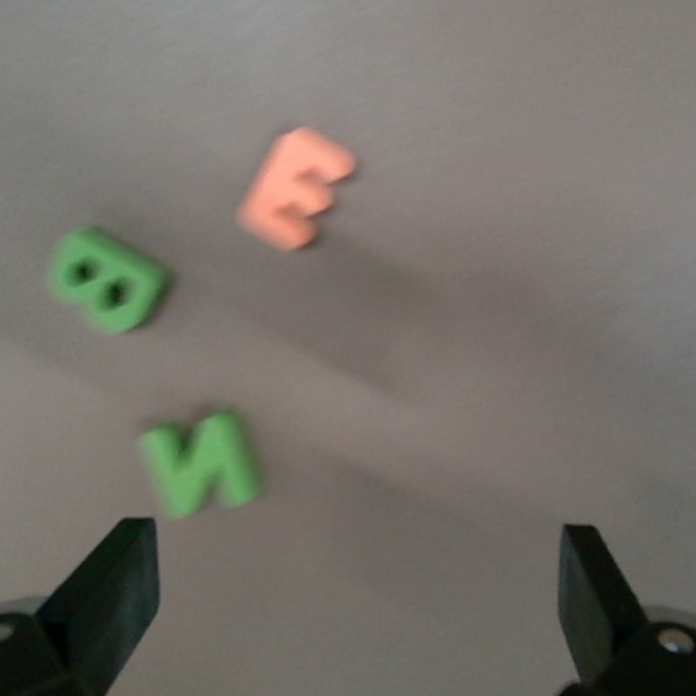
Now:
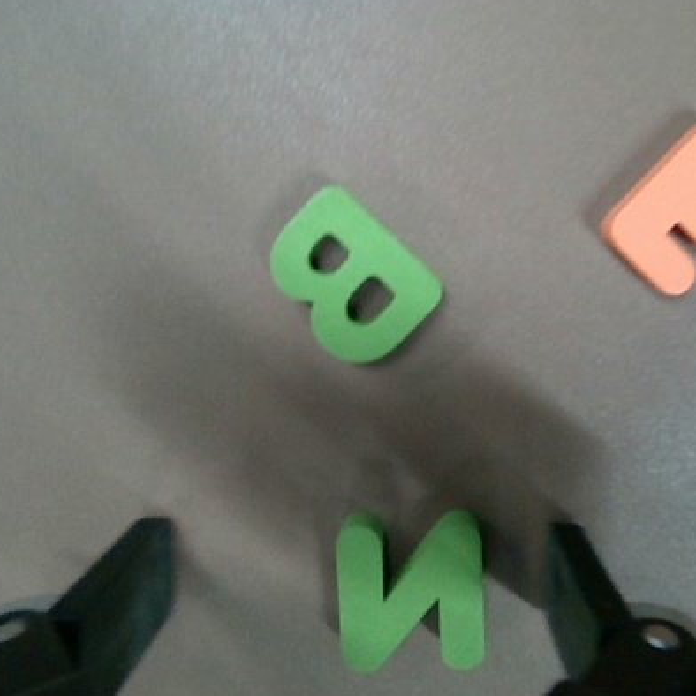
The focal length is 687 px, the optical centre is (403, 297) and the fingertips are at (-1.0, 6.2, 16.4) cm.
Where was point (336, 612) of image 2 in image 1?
[148, 482]
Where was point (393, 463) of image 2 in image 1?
[166, 384]
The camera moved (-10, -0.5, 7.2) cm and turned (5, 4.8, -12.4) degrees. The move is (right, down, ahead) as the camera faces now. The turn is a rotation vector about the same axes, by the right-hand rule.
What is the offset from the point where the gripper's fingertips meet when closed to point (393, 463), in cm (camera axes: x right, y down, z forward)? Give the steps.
Same point in image 1: (166, 384)
Lens distortion: small
Without the rotation = (166, 384) rotated by (-5, -4.8, 12.4) degrees = (76, 387)
Parallax in x = 76 - 393 = -317 px
Pixels from centre = 76 - 403 = -327 px
Depth = (focal length * move right - pixels from centre * move ahead) / parallax = (687 * (-10) - (-327) * 7.2) / (-317) = (-6870 - (-2354.4)) / (-317) = -4515.6 / (-317) = 14.2 cm
Right of the camera = (x - centre x) * depth / focal length = (393 - 403) * 14.2 / 687 = -0.2 cm
Down from the camera = (y - centre y) * depth / focal length = (463 - 297) * 14.2 / 687 = 3.4 cm
From the fingertips = (right, down, depth) - fingertips = (-0.2, 3.4, 14.2) - (-1.0, 6.2, 16.4) = (0.8, -2.8, -2.2) cm
If I closed now, would that point be between the fingertips? no
